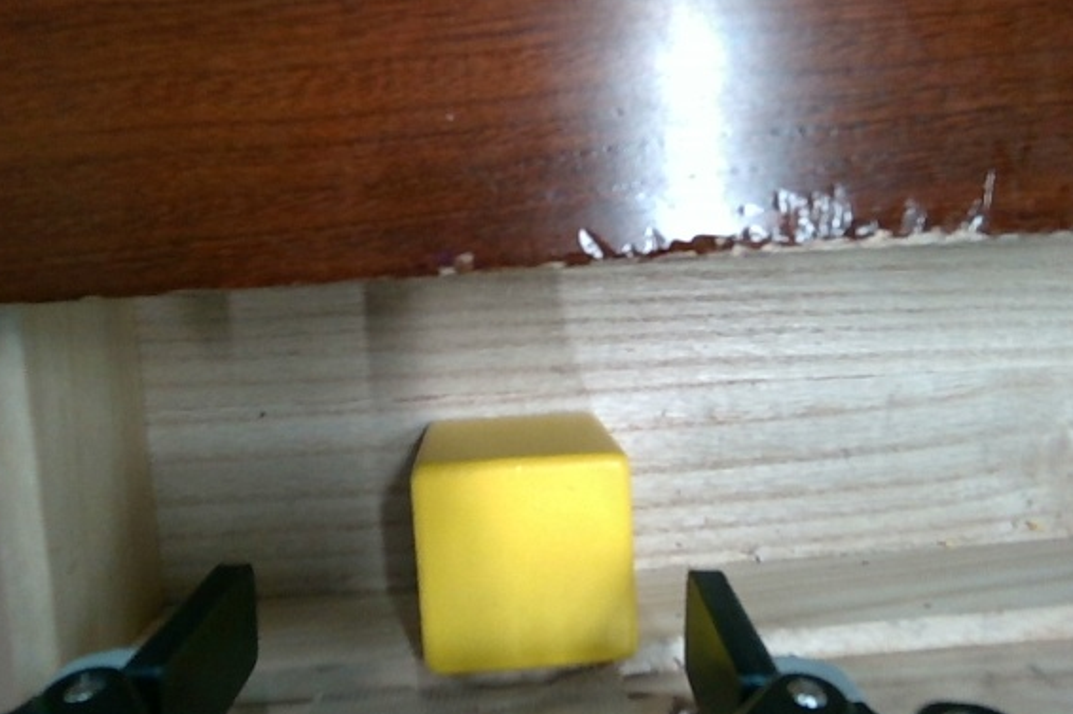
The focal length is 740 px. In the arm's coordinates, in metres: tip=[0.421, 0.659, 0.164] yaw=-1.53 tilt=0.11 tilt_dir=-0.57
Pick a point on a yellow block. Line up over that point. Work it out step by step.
Yellow block: at (522, 538)
Spot straight below the gripper: (477, 579)
Gap right in the image ≈ 0.011 m
Gap up in the image ≈ 0.009 m
Image right, in the arm's axes = (cos(yaw), sin(yaw)) = (cos(-1.53), sin(-1.53)) = (0.041, -0.999)
Image up, in the arm's axes = (-sin(yaw), cos(yaw)) = (0.999, 0.041)
Move = gap right × image right + gap up × image up = 0.011 × (0.041, -0.999) + 0.009 × (0.999, 0.041) = (0.009, -0.011) m
Target = tip + move = (0.421, 0.659) + (0.009, -0.011) = (0.430, 0.648) m
Length of the move = √(0.009² + (-0.011)²) = 0.014 m
Lined up to begin with (within 0.02 m)? 0.014 < 0.02, so yes
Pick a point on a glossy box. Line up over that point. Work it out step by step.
Glossy box: at (691, 42)
Spot straight below the gripper: (477, 579)
Gap right in the image ≈ 0.038 m
Gap up in the image ≈ 0.108 m
Image right, in the arm's axes = (cos(yaw), sin(yaw)) = (cos(-1.53), sin(-1.53)) = (0.041, -0.999)
Image up, in the arm's axes = (-sin(yaw), cos(yaw)) = (0.999, 0.041)
Move = gap right × image right + gap up × image up = 0.038 × (0.041, -0.999) + 0.108 × (0.999, 0.041) = (0.109, -0.034) m
Target = tip + move = (0.421, 0.659) + (0.109, -0.034) = (0.530, 0.625) m
Length of the move = √(0.109² + (-0.034)²) = 0.114 m
Lined up to begin with (within 0.02 m)? 0.114 ≥ 0.02, so no
